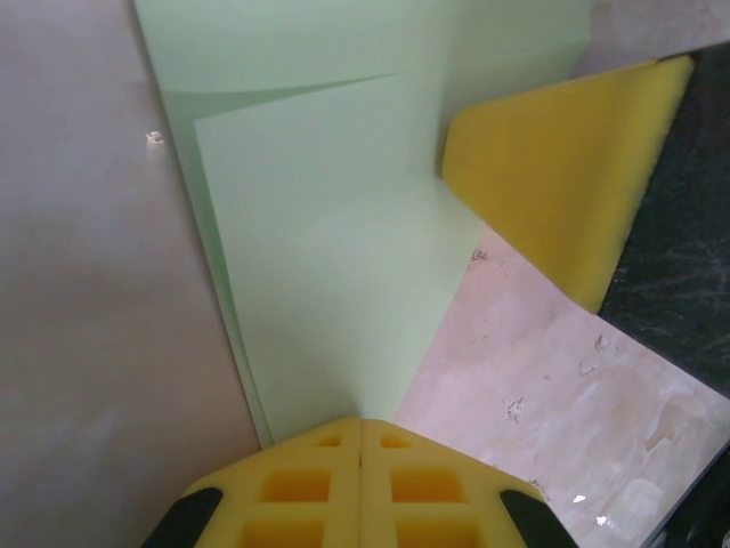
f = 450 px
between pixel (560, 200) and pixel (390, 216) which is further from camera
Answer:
Pixel (390, 216).
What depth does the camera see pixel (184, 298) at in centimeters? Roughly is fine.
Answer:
Around 7 cm.
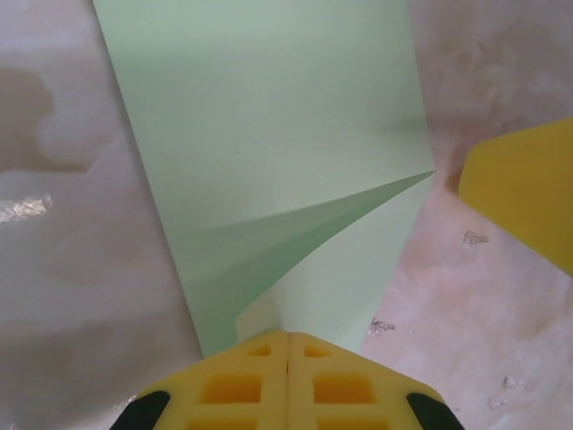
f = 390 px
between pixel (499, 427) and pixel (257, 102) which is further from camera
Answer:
Pixel (499, 427).
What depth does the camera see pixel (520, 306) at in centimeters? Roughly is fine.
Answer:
Around 17 cm.
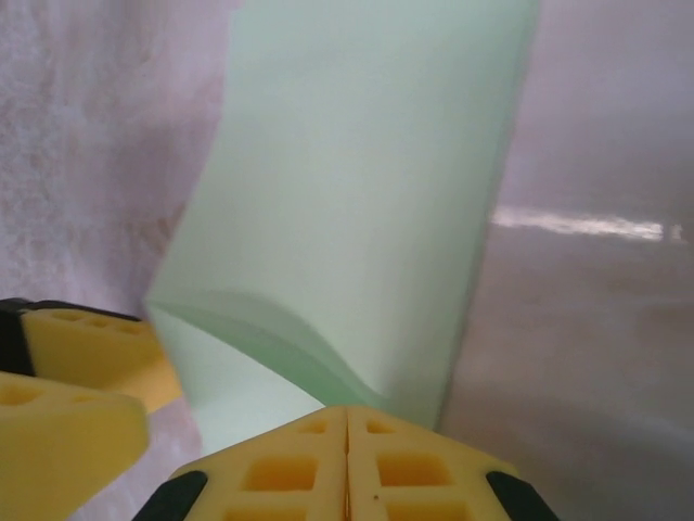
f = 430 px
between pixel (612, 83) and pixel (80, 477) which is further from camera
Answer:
Pixel (80, 477).
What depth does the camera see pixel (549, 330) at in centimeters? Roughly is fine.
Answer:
Around 8 cm.
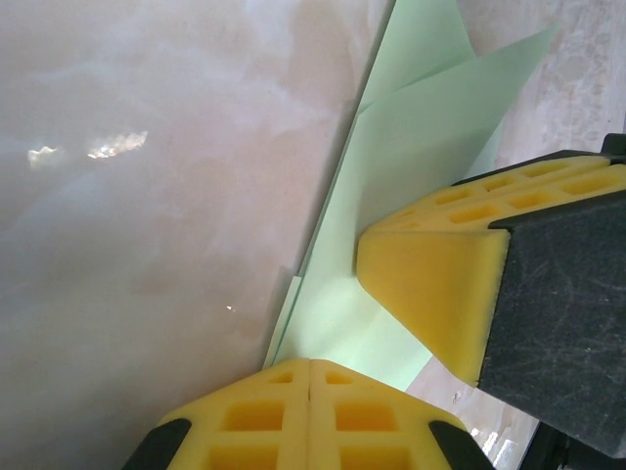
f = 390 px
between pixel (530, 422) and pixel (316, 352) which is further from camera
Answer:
Pixel (530, 422).
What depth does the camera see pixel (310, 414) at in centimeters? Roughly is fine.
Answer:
Around 7 cm.
